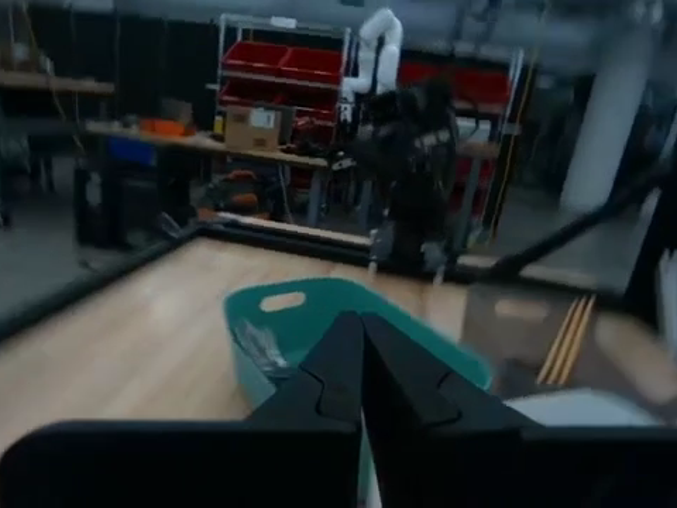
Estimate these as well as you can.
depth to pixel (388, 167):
0.6 m.
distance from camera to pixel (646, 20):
4.1 m.
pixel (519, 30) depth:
4.1 m.
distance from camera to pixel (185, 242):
0.8 m.
